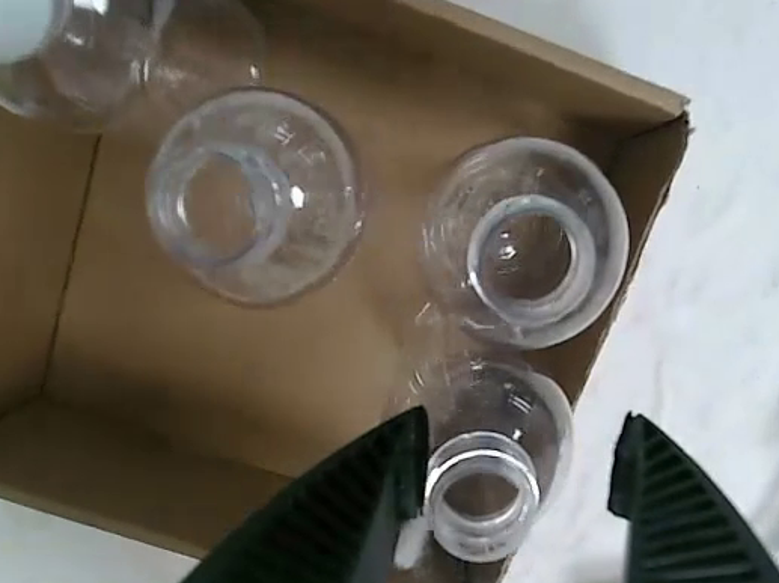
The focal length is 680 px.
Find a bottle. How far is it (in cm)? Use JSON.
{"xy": [550, 255], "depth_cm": 12.6}
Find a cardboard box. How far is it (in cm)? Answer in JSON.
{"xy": [148, 407], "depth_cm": 23.6}
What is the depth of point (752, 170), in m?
0.234
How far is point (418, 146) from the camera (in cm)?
22.0
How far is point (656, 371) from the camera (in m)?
0.246
